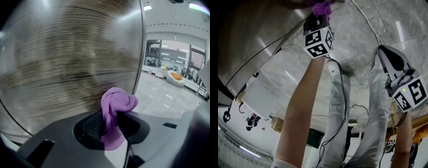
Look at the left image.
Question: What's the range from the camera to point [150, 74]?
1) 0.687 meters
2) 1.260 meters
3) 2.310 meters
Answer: 3

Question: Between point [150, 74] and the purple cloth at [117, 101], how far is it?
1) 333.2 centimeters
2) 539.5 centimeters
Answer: 1

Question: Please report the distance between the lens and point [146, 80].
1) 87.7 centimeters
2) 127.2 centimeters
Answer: 2

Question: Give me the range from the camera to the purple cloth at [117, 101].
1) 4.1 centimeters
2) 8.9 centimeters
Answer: 2

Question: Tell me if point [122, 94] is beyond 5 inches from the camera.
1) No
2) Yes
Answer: 1

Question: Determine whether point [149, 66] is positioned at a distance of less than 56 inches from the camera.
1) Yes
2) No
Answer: 2

